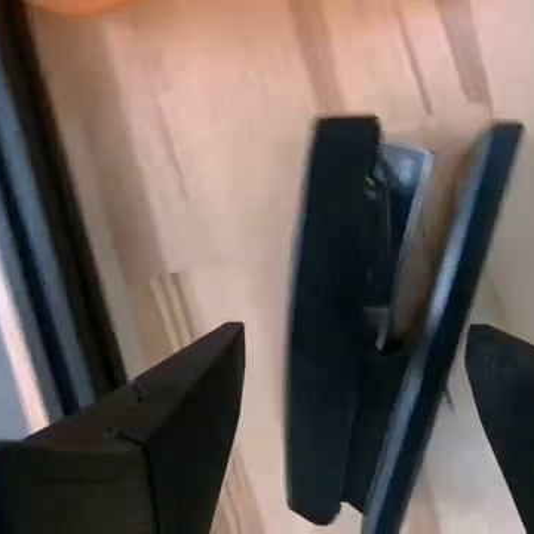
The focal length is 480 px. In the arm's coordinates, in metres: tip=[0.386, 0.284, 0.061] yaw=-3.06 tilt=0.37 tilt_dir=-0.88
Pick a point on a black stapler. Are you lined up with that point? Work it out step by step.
Black stapler: at (383, 310)
Spot straight below the gripper: (373, 338)
Gap right in the picture ≈ 0.003 m
Gap up in the picture ≈ 0.007 m
Picture right, in the arm's axes = (cos(yaw), sin(yaw)) = (cos(-3.06), sin(-3.06)) = (-0.997, -0.082)
Picture up, in the arm's axes = (-sin(yaw), cos(yaw)) = (0.082, -0.997)
Move = gap right × picture right + gap up × picture up = 0.003 × (-0.997, -0.082) + 0.007 × (0.082, -0.997) = (-0.002, -0.007) m
Target = tip + move = (0.386, 0.284) + (-0.002, -0.007) = (0.384, 0.277) m
Length of the move = √((-0.002)² + (-0.007)²) = 0.007 m
Lined up (within 0.02 m)? 0.007 < 0.02, so yes
